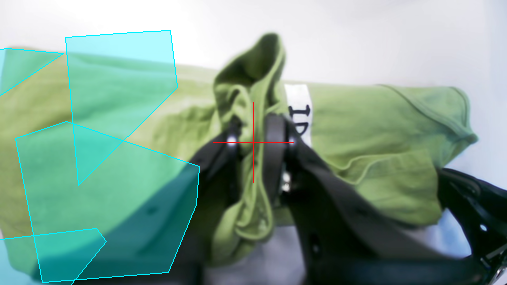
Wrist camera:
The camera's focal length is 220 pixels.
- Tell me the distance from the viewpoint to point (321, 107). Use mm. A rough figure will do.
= 187
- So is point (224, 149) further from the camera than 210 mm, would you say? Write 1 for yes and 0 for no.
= 0
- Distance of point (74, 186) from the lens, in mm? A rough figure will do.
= 135
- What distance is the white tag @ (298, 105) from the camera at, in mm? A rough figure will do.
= 179
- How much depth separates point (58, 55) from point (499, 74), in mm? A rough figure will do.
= 126
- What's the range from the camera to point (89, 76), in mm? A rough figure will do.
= 139
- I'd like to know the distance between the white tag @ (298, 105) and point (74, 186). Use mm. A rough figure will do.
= 168
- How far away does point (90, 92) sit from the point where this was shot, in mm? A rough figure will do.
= 139
